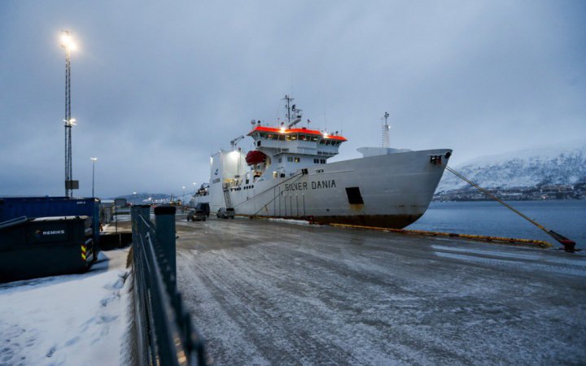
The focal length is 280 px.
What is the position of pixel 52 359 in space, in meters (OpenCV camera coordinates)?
(-2.95, 2.16, 3.41)

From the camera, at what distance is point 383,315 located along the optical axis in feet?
14.0

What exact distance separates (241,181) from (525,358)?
1220 inches

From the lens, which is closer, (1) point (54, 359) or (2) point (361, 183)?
(1) point (54, 359)

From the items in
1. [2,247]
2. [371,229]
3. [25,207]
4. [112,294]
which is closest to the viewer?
[112,294]

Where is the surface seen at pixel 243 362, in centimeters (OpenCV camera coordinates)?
(-56, 204, 316)

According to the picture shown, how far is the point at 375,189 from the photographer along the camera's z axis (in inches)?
670

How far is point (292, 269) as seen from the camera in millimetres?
7008

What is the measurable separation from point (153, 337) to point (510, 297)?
5751mm

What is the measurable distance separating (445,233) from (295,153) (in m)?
16.2

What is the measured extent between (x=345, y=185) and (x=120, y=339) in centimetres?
1565

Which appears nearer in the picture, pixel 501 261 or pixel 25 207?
pixel 501 261

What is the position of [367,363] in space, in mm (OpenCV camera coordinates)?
(826, 2001, 3090)

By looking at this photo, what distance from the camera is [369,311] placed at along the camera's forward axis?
4.41 meters

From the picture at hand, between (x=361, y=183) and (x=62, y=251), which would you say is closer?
(x=62, y=251)

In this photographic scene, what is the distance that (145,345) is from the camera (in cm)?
275

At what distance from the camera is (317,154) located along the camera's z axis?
90.0 feet

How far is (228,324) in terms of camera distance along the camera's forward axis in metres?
4.04

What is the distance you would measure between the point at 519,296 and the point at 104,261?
1106cm

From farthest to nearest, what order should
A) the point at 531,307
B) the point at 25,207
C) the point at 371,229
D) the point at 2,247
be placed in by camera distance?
the point at 371,229
the point at 25,207
the point at 2,247
the point at 531,307

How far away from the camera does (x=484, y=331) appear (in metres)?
3.75

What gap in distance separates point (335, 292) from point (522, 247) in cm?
829

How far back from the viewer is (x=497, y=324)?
394 centimetres
